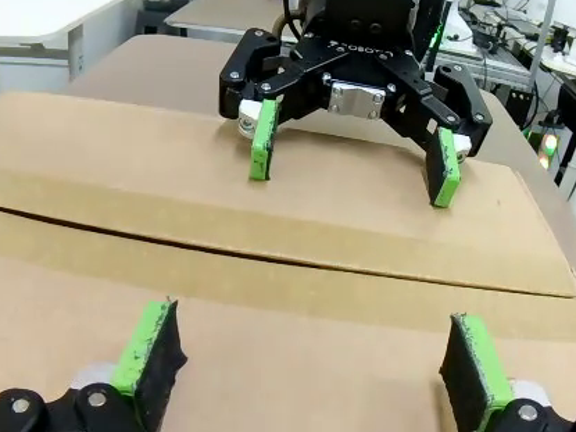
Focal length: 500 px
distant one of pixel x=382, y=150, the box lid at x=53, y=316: pixel x=382, y=150
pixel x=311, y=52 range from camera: 27.7 centimetres
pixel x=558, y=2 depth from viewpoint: 141.1 centimetres
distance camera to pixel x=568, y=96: 179.5 centimetres
